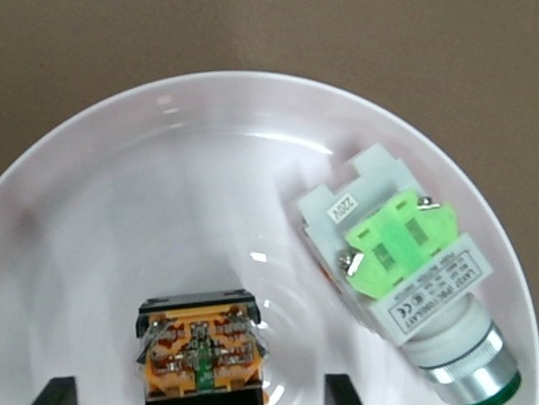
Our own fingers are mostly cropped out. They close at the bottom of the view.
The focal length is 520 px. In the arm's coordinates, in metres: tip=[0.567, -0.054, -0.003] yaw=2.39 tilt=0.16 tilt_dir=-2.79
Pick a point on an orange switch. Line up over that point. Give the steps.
Orange switch: at (199, 362)
Spot straight below the gripper: (200, 393)
Gap right in the image ≈ 0.001 m
Gap up in the image ≈ 0.016 m
Image right, in the arm's axes = (cos(yaw), sin(yaw)) = (cos(2.39), sin(2.39)) = (-0.731, 0.683)
Image up, in the arm's axes = (-sin(yaw), cos(yaw)) = (-0.683, -0.731)
Move = gap right × image right + gap up × image up = 0.001 × (-0.731, 0.683) + 0.016 × (-0.683, -0.731) = (-0.012, -0.011) m
Goal = tip + move = (0.567, -0.054) + (-0.012, -0.011) = (0.555, -0.065) m
Length of the move = √((-0.012)² + (-0.011)²) = 0.016 m
Lined up already (within 0.02 m)? 0.016 < 0.02, so yes
